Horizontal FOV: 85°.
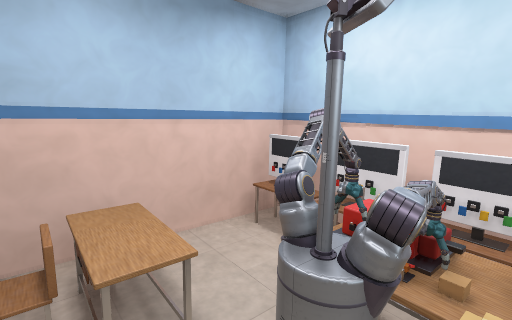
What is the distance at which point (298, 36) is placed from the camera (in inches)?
174.90

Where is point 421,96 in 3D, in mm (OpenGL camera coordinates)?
(1868, 717, -3153)

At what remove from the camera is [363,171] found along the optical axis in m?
3.072

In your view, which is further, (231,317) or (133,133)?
(133,133)

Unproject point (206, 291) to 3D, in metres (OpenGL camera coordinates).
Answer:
(-0.464, -1.234, -2.621)

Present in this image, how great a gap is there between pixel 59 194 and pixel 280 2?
3.701 m

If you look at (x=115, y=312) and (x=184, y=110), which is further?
(x=184, y=110)

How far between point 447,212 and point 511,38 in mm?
1686

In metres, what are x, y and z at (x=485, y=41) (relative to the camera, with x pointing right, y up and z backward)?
(2.203, 1.138, -2.682)

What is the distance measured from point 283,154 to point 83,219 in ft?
8.179

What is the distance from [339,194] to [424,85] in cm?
220.2

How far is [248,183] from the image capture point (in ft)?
15.031

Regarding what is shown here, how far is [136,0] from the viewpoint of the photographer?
3153 millimetres

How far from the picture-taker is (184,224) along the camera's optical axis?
393.9 centimetres

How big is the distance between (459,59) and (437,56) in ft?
0.700

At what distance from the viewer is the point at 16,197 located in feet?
8.948

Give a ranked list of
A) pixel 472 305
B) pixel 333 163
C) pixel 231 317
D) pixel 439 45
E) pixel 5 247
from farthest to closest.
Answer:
pixel 439 45 > pixel 5 247 > pixel 231 317 > pixel 472 305 > pixel 333 163

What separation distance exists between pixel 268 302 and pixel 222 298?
417 mm

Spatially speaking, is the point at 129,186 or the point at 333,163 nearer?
the point at 333,163

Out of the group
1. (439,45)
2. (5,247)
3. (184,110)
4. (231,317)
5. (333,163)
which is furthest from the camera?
(184,110)

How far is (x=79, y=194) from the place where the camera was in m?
3.065

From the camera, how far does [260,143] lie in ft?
15.172

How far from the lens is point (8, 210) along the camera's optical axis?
2703 millimetres
